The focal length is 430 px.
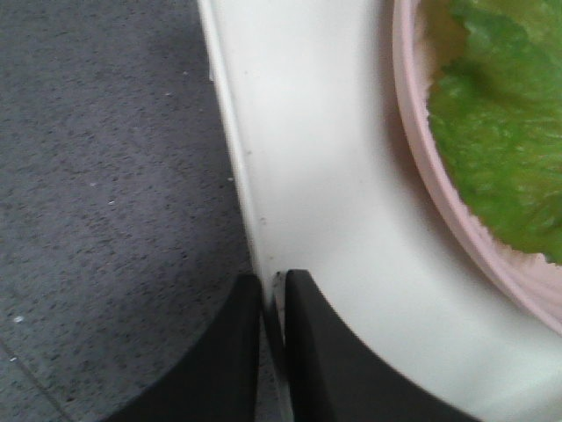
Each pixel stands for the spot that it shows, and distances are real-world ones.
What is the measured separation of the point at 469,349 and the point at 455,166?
70mm

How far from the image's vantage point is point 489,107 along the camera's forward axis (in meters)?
0.143

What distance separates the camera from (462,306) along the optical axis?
0.160 meters

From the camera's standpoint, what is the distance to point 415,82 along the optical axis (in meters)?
0.138

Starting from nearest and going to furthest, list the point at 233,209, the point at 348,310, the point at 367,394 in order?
1. the point at 367,394
2. the point at 348,310
3. the point at 233,209

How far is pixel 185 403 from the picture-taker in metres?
0.061

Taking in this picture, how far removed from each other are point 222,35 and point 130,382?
0.215 m

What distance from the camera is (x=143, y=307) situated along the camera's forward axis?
0.277 m

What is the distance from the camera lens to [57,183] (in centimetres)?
29.7

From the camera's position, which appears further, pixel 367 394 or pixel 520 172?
pixel 520 172

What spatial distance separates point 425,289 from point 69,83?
0.975ft

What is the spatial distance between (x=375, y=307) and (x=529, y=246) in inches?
2.24

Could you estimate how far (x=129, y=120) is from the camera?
12.89 inches

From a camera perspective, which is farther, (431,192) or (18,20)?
(18,20)

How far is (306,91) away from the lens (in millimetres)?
148

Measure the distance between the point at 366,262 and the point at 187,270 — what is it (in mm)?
172

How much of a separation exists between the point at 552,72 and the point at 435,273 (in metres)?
0.076

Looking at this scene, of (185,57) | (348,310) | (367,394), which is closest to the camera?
(367,394)

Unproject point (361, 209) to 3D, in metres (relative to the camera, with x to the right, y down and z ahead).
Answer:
(0.031, 0.006, 0.149)

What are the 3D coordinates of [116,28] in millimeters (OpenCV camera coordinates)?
(-116, -122, 325)

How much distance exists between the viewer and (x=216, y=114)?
13.04 inches

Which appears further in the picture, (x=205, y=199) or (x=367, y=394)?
(x=205, y=199)

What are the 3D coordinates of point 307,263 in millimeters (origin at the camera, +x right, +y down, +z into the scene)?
(12, 23, 137)
